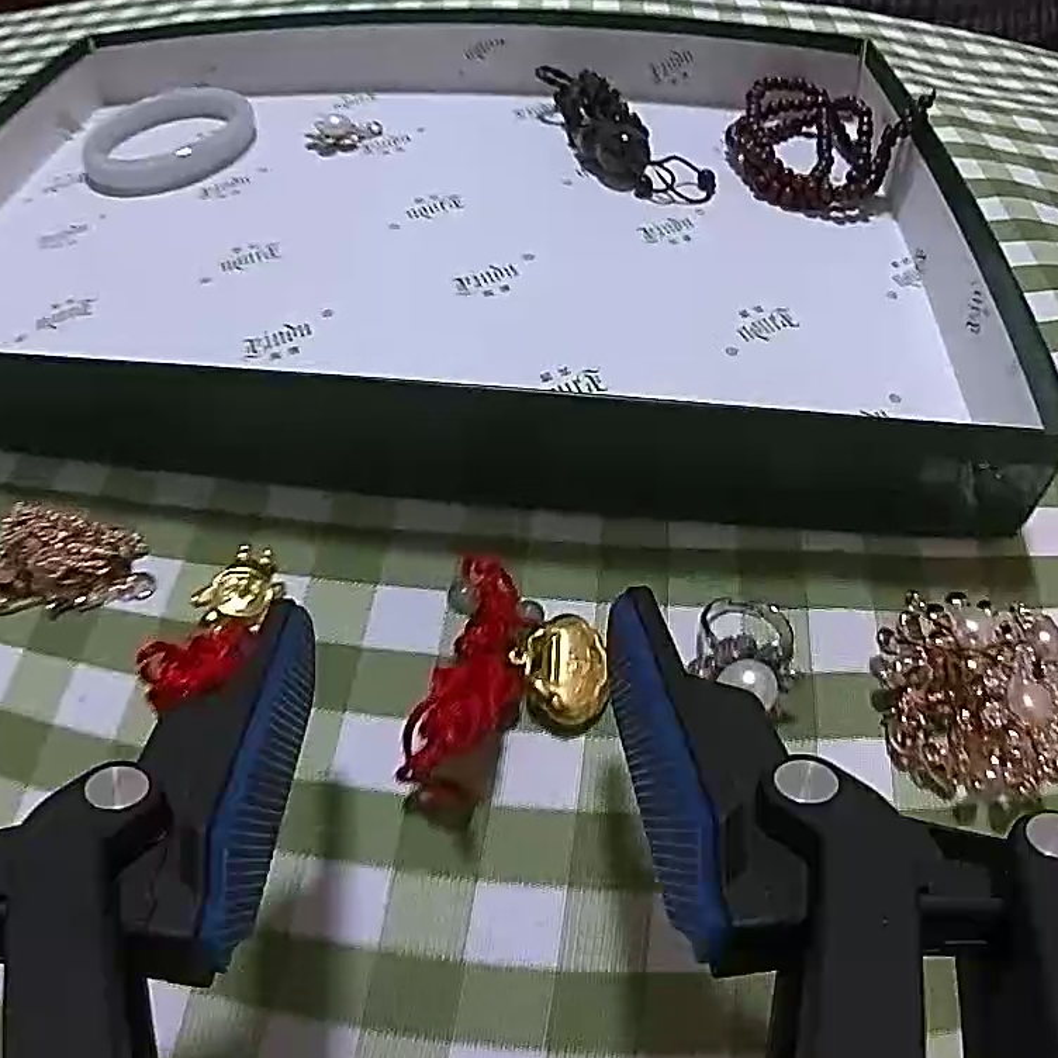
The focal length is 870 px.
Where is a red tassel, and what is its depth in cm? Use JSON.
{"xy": [469, 698], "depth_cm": 13.7}
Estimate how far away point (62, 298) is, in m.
0.249
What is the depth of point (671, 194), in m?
0.269
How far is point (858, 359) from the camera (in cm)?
21.1
